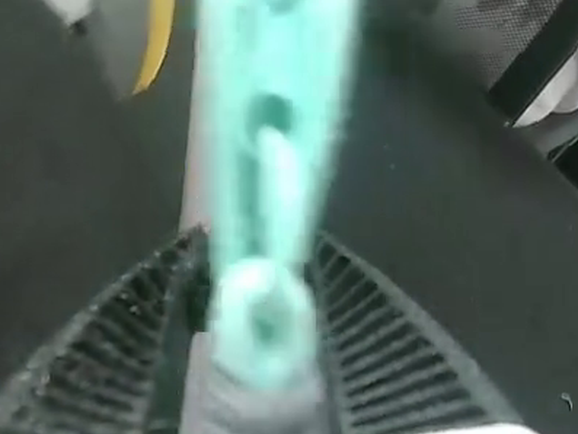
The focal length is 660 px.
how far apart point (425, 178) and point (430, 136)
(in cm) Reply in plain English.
The estimated distance from point (430, 136) to point (425, 178) is 4.1 centimeters.
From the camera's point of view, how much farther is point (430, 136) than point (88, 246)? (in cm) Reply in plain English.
The extra depth of point (430, 136) over point (88, 246) is 14.2 centimeters.
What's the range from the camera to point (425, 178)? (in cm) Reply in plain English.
From where the picture was taken, point (425, 178) is about 40.7 centimeters away.
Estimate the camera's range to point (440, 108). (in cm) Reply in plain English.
The depth of point (440, 108) is 45.6 centimeters.
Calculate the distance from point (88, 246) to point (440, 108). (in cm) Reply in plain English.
The vector from point (88, 246) to point (440, 108) has a length of 26.9 centimeters.
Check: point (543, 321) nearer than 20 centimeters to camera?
No.
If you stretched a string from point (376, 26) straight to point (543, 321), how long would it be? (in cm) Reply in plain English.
The segment joining point (376, 26) and point (543, 321) has a length of 24.2 centimeters.
